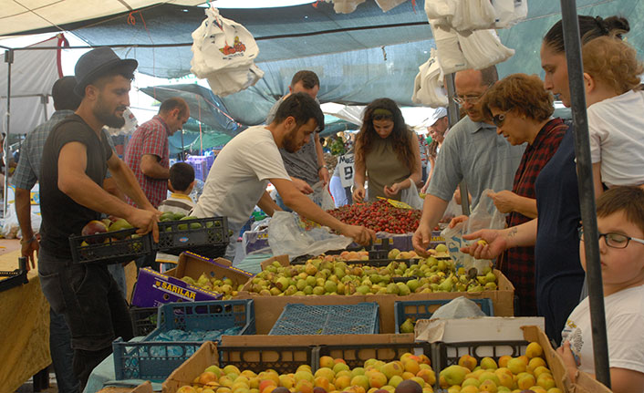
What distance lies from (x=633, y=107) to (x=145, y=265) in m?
4.38

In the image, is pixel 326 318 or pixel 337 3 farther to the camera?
pixel 337 3

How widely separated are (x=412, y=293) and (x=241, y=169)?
1448 mm

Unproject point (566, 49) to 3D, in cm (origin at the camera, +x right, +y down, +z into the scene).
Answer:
(48, -29, 112)

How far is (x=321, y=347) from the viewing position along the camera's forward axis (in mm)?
1853

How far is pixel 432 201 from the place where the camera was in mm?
3535

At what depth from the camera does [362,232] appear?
3.55 metres

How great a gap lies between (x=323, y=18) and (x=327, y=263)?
4272 millimetres

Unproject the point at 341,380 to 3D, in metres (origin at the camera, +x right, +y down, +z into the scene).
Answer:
(0.06, 0.53, 1.67)

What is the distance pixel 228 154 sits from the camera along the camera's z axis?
365 cm

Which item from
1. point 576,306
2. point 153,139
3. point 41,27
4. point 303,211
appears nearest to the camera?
point 576,306

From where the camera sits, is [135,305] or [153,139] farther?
[153,139]

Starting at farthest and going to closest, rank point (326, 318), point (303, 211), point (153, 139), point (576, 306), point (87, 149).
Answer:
1. point (153, 139)
2. point (303, 211)
3. point (87, 149)
4. point (326, 318)
5. point (576, 306)

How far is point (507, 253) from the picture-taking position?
9.11ft

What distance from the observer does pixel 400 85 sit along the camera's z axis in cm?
971

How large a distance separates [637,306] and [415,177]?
4055 mm

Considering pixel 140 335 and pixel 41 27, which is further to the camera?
pixel 41 27

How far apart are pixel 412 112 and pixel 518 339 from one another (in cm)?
1443

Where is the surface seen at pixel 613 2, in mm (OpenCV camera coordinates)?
(2919, -1946, 5770)

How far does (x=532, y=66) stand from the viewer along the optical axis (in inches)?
254

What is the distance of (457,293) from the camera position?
2.40 m

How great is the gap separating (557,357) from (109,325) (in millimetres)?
2294

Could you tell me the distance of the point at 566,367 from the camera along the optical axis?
1.53m
